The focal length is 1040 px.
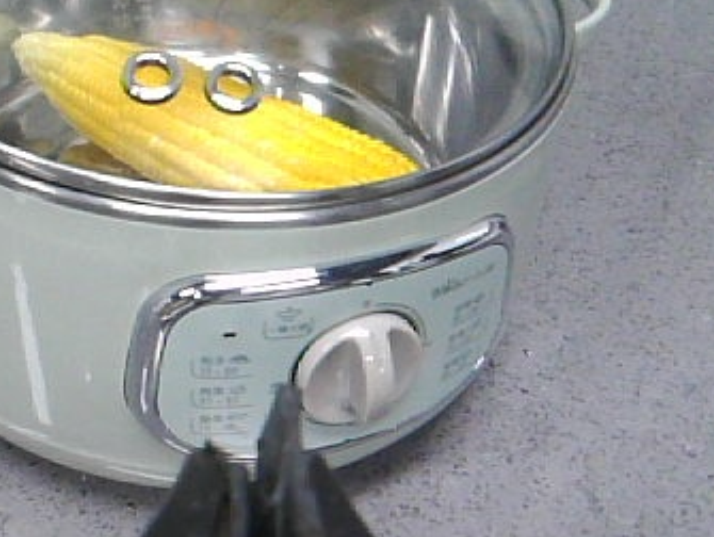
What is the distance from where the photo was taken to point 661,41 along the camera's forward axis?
637 mm

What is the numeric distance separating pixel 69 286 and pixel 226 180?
9.3 cm

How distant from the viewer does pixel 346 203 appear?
0.271m

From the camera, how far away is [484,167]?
0.291 meters

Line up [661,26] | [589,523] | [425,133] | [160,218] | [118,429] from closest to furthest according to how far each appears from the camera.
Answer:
1. [160,218]
2. [118,429]
3. [589,523]
4. [425,133]
5. [661,26]

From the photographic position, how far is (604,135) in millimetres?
554

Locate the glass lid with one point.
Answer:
(201,18)

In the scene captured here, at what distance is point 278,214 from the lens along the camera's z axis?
0.867 feet

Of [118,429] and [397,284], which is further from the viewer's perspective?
[118,429]

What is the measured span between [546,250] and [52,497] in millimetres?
245

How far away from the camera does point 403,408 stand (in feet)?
1.045

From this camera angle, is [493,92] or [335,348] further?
[493,92]

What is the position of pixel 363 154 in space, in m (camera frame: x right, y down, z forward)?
(0.002, -0.038, 0.349)

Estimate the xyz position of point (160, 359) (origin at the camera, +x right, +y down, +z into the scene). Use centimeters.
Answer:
(-5.3, 2.5, 28.1)

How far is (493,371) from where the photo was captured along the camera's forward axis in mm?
419

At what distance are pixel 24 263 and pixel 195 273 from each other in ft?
0.154

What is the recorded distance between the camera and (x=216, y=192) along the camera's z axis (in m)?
0.261

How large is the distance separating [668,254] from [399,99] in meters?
0.150
